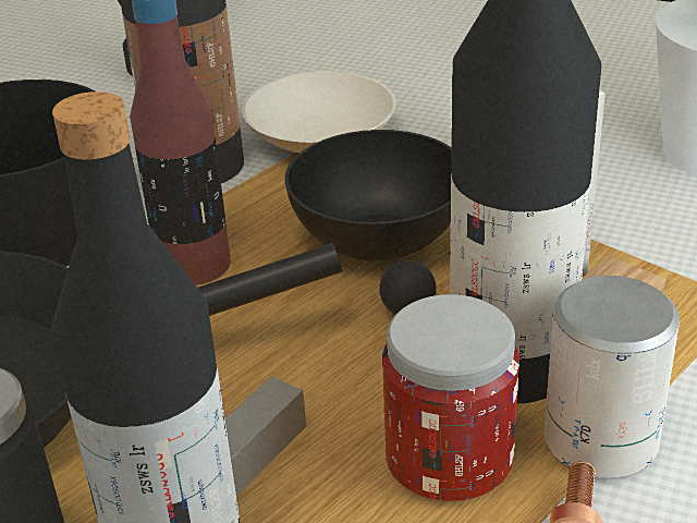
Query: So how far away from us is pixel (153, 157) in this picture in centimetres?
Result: 82 centimeters
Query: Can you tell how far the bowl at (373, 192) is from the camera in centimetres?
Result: 96 centimeters
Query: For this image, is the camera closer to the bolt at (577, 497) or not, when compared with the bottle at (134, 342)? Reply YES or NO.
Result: NO
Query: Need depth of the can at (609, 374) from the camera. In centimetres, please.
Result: 64 centimeters
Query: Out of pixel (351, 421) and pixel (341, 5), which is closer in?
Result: pixel (351, 421)
